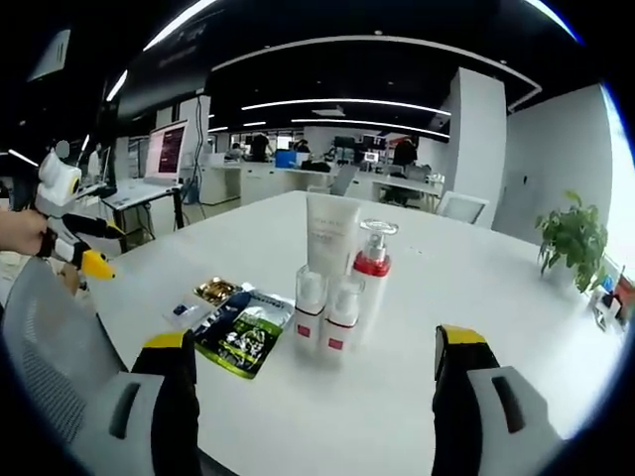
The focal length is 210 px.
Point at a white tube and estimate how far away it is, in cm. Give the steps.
Position in the image: (331, 215)
Edges: (308, 235), (355, 235)
Apparent size = 355 − 308 = 47 px
Actual size ≈ 5.2 cm
Distance = focal length × actual size / apparent size = 210 × 5.2 / 47 = 23.2 cm
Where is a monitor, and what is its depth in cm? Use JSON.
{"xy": [162, 164], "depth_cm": 62.3}
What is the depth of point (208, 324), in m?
0.263
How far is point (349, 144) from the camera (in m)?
4.925
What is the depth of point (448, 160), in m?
2.433
